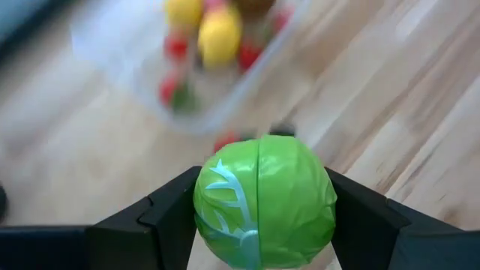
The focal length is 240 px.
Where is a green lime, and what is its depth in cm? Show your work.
Pixel: (262, 199)
Edges: (194, 206), (336, 198)
Size in pixels = √((336 - 194)² + (206 - 198)²) = 142 px
Real size ≈ 4.8 cm
Distance from the camera = focal length × real size / size in pixels = 240 × 4.8 / 142 = 8.1 cm
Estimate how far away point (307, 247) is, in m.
0.077
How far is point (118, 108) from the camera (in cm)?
26.3
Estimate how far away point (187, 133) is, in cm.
25.8
